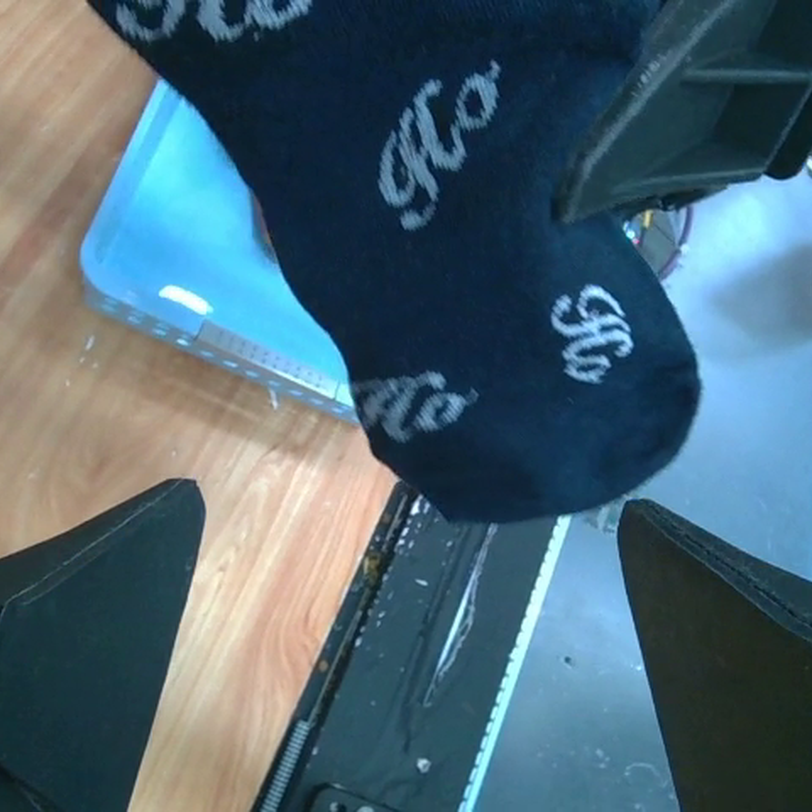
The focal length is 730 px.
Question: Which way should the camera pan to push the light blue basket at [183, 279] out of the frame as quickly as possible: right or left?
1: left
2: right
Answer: 2: right

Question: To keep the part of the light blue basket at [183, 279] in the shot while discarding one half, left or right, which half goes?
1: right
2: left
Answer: 1: right

